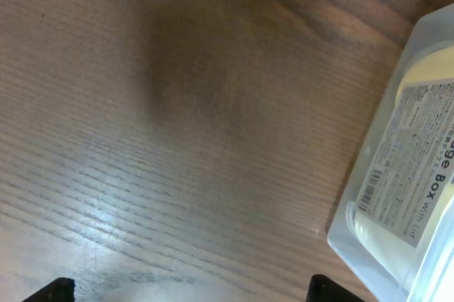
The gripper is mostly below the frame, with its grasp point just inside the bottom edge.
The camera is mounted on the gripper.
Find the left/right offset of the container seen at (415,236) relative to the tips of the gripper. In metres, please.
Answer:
Maybe 0.105 metres right.
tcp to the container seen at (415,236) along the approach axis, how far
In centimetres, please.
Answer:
The container seen at (415,236): 5.1 centimetres.
